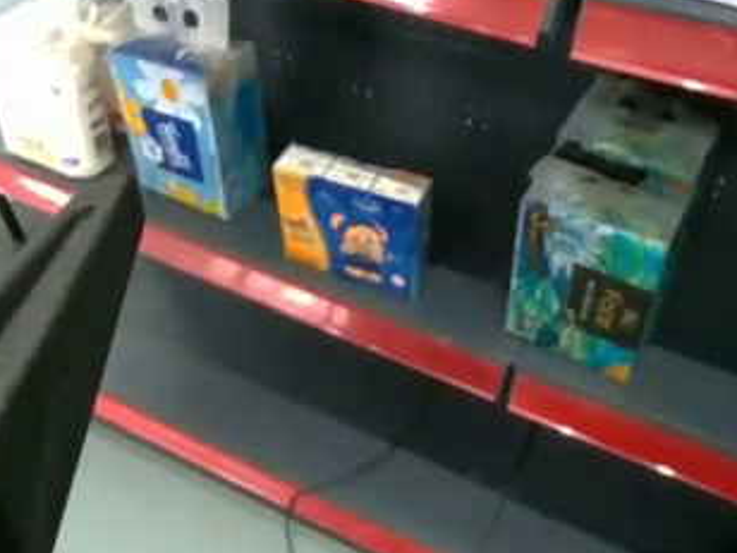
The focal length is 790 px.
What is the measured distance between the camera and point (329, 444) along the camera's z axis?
109.5cm

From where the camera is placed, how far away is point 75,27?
0.87 meters

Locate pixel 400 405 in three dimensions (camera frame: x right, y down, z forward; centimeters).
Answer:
(4.9, 18.3, 113.6)

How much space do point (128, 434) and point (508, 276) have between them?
663mm

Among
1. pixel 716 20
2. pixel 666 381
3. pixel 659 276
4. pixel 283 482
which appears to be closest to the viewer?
pixel 716 20

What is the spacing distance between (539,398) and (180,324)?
66.4cm

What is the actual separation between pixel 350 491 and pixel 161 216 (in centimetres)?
43.3

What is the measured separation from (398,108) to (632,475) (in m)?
0.58

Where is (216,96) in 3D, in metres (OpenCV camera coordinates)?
(-0.153, -0.184, 0.802)

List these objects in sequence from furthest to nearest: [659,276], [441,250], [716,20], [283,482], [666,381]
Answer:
[283,482] → [441,250] → [666,381] → [659,276] → [716,20]

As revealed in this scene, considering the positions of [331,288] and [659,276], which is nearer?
[659,276]

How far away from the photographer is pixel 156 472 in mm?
1171

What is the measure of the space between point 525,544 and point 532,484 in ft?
0.27

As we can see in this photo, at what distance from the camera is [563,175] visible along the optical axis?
2.157 feet

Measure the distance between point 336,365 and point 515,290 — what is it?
49.1 cm

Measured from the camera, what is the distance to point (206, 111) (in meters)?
0.80

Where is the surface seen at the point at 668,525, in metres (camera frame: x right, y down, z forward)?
(0.389, 0.320, 1.020)

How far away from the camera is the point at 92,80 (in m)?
0.89

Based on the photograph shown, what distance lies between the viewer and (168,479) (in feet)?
3.82

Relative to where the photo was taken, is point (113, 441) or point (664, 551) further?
point (113, 441)

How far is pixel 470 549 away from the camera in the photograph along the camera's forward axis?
99.8 centimetres

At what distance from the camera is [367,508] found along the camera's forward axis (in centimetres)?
103.3

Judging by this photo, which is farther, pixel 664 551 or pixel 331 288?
pixel 664 551
